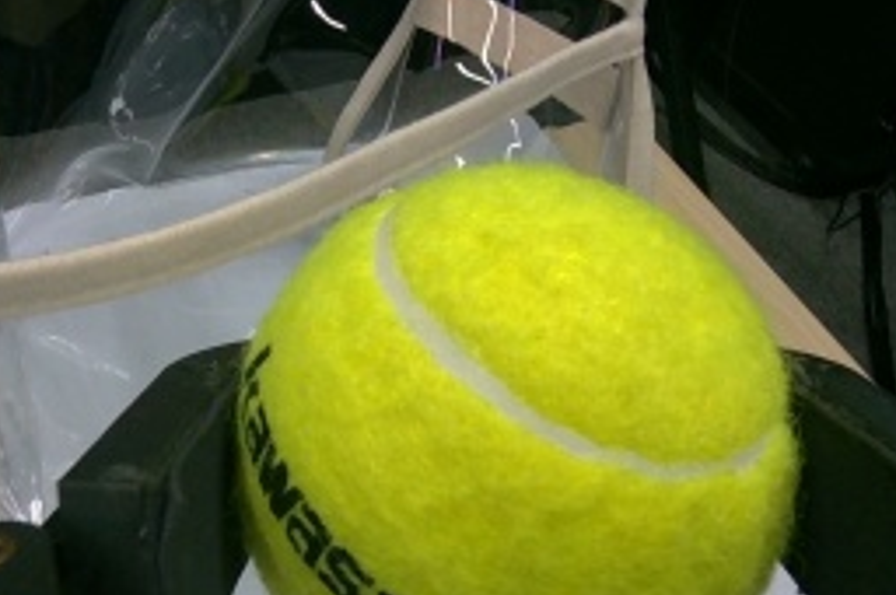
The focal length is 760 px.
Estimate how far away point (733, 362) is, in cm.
7.6
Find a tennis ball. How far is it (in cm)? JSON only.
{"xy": [516, 446], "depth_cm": 6.7}
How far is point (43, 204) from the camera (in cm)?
40.3
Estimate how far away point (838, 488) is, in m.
0.080
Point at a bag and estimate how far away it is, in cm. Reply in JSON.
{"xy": [78, 113], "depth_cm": 30.0}
